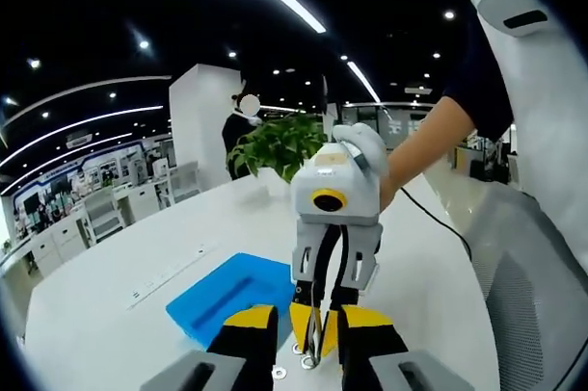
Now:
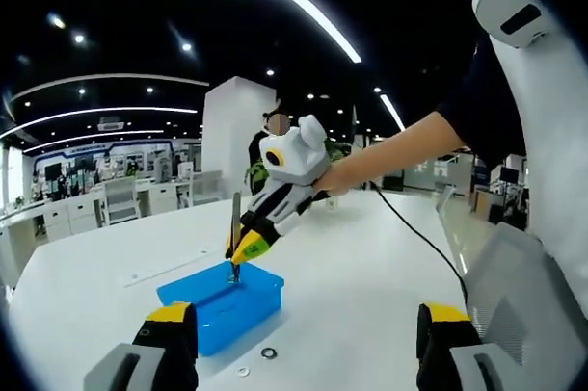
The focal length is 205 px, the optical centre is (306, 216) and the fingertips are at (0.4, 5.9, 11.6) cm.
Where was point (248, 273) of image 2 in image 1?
[255, 265]
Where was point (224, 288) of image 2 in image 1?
[234, 286]
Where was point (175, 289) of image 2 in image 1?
[185, 301]
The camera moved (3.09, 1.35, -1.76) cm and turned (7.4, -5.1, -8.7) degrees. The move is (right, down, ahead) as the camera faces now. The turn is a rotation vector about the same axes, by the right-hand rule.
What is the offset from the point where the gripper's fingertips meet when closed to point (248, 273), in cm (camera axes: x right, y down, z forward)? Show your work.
Same point in image 1: (255, 265)
Lens distortion: too large to triangulate
Depth by eye ≈ 33.6 cm
Right of the camera ≈ -10.0 cm
Down from the camera ≈ 9.9 cm
Offset = (right, down, depth) − fingertips = (-10.0, 9.9, 33.6) − (0.4, 5.9, 11.6) = (-10.4, 4.0, 22.0) cm
Between the fingers? no
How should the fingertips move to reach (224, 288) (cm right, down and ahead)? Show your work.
Same point in image 1: (234, 286)
Lens distortion: too large to triangulate
Depth by eye ≈ 32.7 cm
Right of the camera ≈ -14.6 cm
Down from the camera ≈ 12.9 cm
Offset = (right, down, depth) − fingertips = (-14.6, 12.9, 32.7) − (0.4, 5.9, 11.6) = (-15.0, 7.0, 21.1) cm
Between the fingers? no
